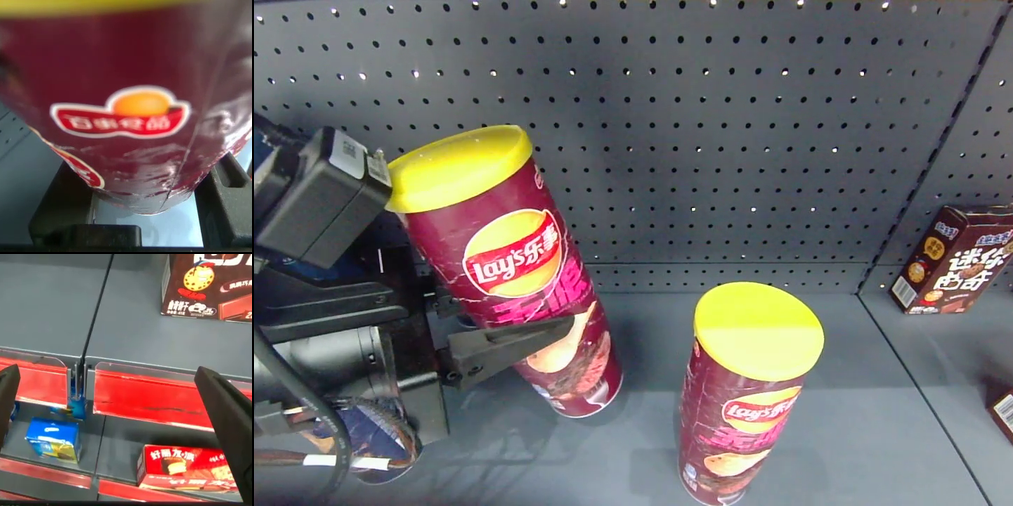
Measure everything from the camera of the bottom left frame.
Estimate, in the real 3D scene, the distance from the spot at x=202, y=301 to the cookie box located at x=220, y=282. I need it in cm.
approximately 1.9 centimeters
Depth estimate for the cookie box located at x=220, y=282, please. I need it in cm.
approximately 18.7 centimeters
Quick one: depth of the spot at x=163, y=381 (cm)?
approximately 18.1 centimeters
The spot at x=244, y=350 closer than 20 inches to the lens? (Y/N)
Y
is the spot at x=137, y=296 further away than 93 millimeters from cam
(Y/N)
Y
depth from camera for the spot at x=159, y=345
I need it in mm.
approximately 197 millimeters
